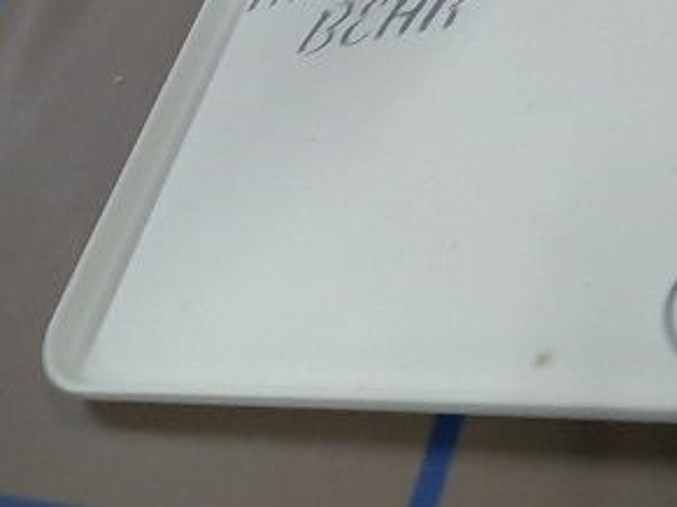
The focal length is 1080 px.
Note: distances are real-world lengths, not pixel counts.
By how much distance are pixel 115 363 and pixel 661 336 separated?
0.218m

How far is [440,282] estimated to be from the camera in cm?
37.7

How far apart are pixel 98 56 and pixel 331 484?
0.328m

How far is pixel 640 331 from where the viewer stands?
327 millimetres

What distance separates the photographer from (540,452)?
32.1 cm

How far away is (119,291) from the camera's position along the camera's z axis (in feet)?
1.509

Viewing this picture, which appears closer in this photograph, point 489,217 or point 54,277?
point 489,217

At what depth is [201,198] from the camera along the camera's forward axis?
18.60 inches

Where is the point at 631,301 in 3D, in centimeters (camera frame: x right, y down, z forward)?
(9.2, 1.5, 33.6)

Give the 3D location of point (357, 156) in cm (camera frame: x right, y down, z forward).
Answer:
(0.8, -3.9, 44.0)

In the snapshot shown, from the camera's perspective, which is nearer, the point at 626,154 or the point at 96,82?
the point at 626,154

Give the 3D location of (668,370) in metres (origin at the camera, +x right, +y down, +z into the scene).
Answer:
(0.097, 0.035, 0.315)

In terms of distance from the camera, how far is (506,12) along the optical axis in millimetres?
449

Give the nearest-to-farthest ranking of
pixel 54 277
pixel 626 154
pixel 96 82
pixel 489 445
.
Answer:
pixel 489 445 → pixel 626 154 → pixel 54 277 → pixel 96 82

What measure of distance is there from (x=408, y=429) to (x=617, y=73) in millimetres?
155

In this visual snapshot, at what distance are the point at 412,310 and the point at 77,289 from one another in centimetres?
15.8

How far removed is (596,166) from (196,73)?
226 millimetres

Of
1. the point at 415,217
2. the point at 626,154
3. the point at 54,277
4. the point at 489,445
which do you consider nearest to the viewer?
the point at 489,445

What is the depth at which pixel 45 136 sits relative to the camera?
0.569 metres

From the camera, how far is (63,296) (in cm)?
45.4

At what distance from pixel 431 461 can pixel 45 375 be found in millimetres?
193

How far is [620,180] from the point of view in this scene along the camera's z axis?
367 millimetres

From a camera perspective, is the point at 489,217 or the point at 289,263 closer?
the point at 489,217
